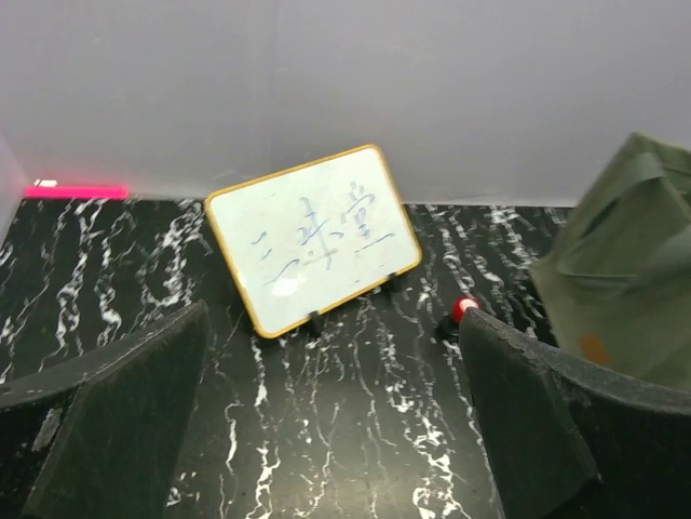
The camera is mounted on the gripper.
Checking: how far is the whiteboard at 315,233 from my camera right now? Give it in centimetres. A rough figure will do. about 62 centimetres
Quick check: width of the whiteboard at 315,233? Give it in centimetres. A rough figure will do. about 21 centimetres
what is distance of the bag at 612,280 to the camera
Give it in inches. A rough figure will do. about 21 inches
